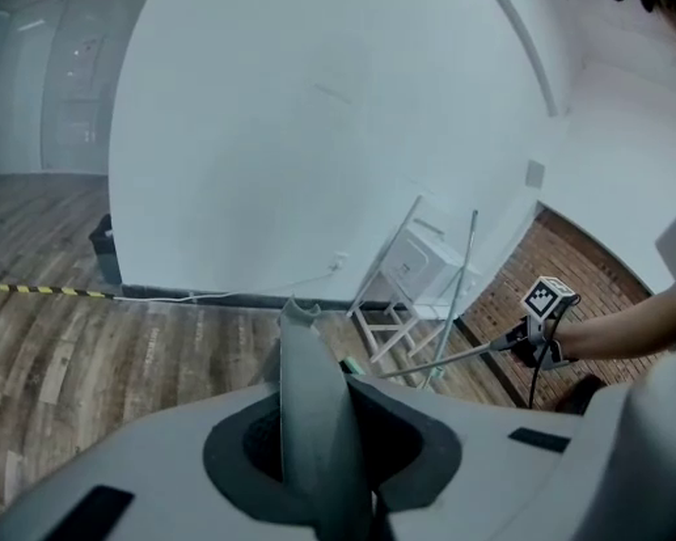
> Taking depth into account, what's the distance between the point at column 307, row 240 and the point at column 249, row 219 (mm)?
274 millimeters
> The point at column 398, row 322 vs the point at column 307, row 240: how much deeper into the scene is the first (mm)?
491 millimeters
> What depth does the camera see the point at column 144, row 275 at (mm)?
654 millimeters
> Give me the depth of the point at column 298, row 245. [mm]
893 millimeters
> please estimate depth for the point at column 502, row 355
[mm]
1457 millimeters
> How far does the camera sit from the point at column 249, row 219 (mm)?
731 millimeters
